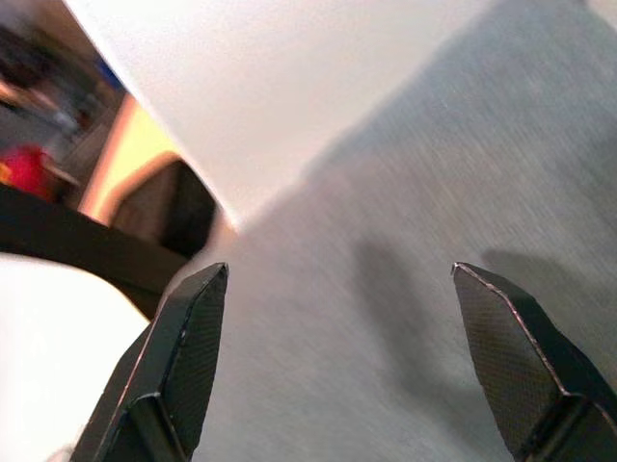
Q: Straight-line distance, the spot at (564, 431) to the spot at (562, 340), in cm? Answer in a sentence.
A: The distance of the spot at (564, 431) from the spot at (562, 340) is about 1.6 cm.
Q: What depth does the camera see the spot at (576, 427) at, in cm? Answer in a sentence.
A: From the viewpoint of this photo, the spot at (576, 427) is 6.7 cm away.
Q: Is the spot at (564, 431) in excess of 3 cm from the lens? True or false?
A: True.
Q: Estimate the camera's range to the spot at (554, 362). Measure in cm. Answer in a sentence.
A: The spot at (554, 362) is at a depth of 7.0 cm.
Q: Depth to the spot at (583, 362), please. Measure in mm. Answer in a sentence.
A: In this image, the depth of the spot at (583, 362) is roughly 71 mm.
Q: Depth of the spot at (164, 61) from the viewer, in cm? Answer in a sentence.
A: The depth of the spot at (164, 61) is 28.3 cm.
